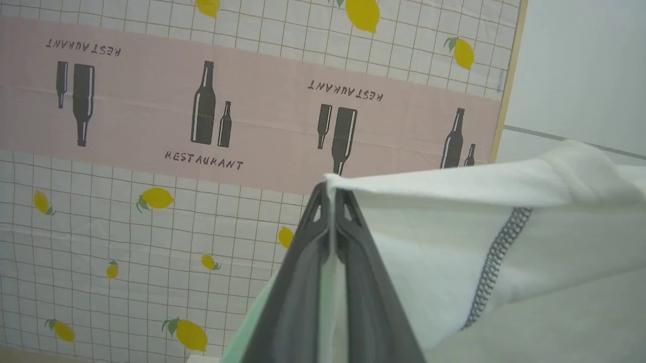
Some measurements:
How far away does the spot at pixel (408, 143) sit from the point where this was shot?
Looks like 24.0 inches.

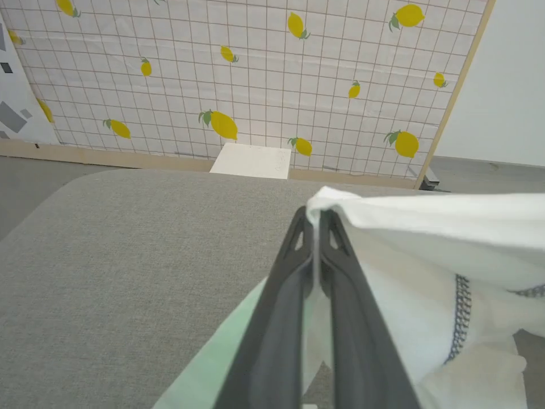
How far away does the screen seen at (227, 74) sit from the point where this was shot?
Looks like 31.0 inches.

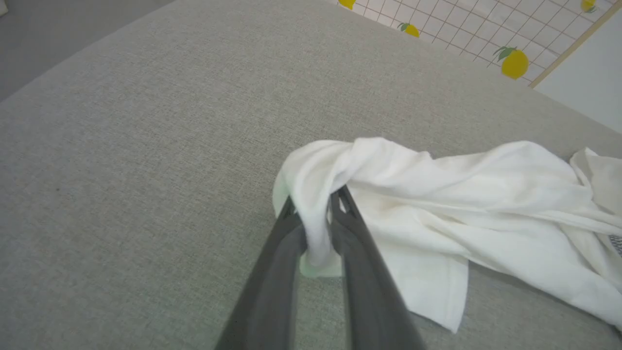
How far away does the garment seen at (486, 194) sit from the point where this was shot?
Looks like 6.3 inches.

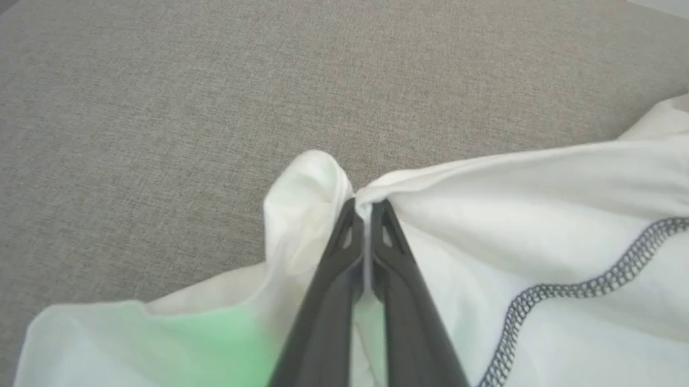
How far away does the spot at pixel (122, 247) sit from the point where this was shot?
Looks like 5.5 inches.

